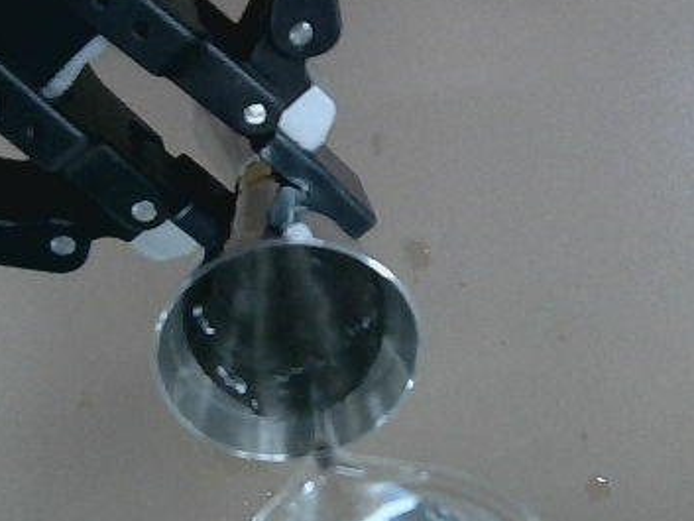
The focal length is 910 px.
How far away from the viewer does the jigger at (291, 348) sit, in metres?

0.173 metres

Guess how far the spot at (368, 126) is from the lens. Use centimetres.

36.8 centimetres

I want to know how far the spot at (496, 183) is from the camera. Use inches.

15.0 inches

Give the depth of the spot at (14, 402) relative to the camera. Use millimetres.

391 millimetres

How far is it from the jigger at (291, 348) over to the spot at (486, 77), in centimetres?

22.3 centimetres

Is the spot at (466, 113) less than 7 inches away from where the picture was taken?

nope

